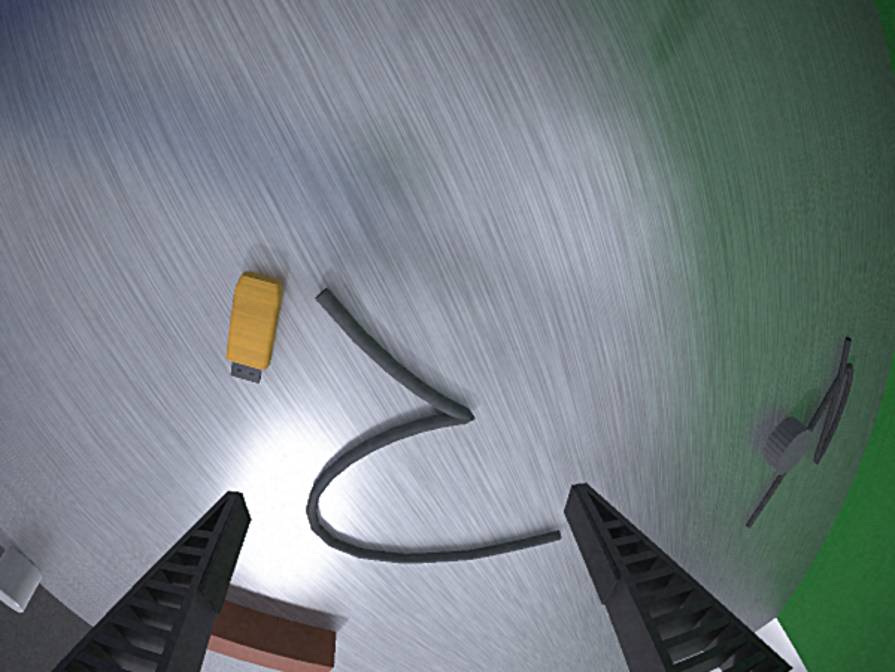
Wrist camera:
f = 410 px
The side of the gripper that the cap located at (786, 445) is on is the right.
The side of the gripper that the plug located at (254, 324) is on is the left.
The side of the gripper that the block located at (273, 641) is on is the left.
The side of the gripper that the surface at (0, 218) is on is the left.
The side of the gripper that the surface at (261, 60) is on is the left.
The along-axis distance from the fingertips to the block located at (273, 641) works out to 0.069 meters.
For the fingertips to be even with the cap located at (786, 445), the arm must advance 0.079 meters.
